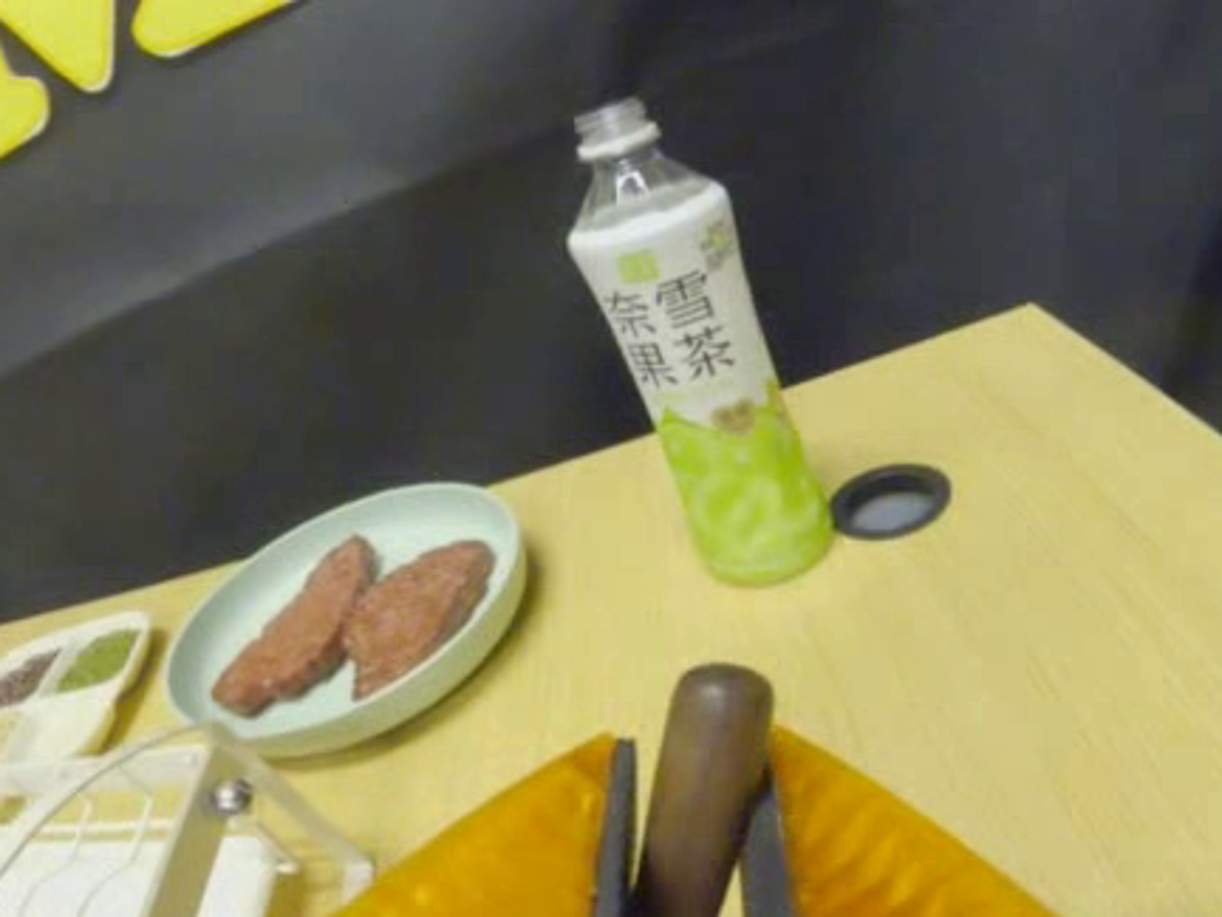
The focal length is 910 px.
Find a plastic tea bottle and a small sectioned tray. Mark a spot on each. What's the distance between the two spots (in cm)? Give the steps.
Plastic tea bottle: at (700, 363), depth ~ 32.4 cm
Small sectioned tray: at (55, 686), depth ~ 42.4 cm
Gap across the image ~ 44.8 cm
Depth gap = 42.4 - 32.4 = 10.0 cm
Distance = sqrt(gap across the image**2 + depth gap**2) = sqrt(44.8**2 + 10.0**2) = 45.9 cm
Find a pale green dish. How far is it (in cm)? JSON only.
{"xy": [476, 527], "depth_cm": 46.1}
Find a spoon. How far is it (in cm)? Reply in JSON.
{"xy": [711, 731], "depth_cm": 12.2}
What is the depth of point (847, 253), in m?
0.629
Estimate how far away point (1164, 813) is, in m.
0.198
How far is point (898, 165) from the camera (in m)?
0.609
